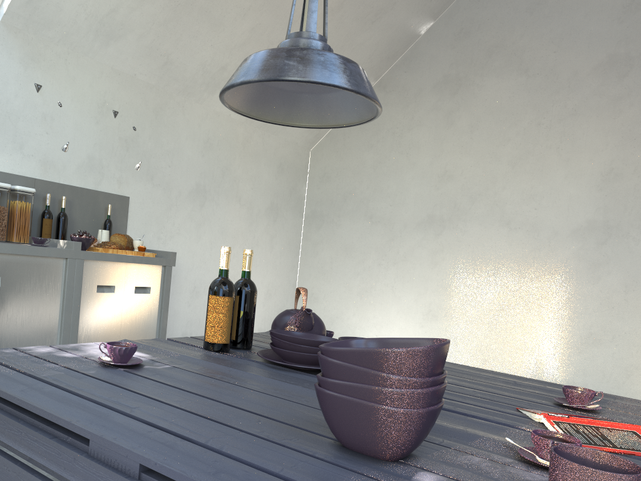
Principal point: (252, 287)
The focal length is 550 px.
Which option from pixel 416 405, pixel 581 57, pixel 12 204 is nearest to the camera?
pixel 416 405

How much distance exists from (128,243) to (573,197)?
3.55 meters

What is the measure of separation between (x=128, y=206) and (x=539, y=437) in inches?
141

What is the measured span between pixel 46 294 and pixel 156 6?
2.08 metres

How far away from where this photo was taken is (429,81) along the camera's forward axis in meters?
5.18

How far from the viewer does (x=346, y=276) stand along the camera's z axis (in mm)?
5686

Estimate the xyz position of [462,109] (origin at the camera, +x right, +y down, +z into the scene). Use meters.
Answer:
(1.93, -1.62, 4.99)

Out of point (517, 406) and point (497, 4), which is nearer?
point (517, 406)

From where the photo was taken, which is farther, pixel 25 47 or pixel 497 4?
pixel 497 4

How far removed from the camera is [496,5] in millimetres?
4828

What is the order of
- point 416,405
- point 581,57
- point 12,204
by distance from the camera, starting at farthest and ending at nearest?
point 581,57 > point 12,204 > point 416,405

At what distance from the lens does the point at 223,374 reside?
1.46 m

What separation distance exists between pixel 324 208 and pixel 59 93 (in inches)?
121

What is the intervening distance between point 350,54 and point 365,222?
1589 millimetres

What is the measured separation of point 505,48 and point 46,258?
4.25 m

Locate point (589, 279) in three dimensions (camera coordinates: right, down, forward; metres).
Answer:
(2.67, -0.07, 4.35)

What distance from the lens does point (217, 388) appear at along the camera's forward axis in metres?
1.29

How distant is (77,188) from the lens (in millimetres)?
3777

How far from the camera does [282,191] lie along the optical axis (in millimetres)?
5661

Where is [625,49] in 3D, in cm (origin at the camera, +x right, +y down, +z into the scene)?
(290, -183, 423)

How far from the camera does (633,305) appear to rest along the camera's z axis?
4167 millimetres

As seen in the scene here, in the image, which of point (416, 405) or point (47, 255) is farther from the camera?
point (47, 255)

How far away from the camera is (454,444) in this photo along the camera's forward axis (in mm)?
1048
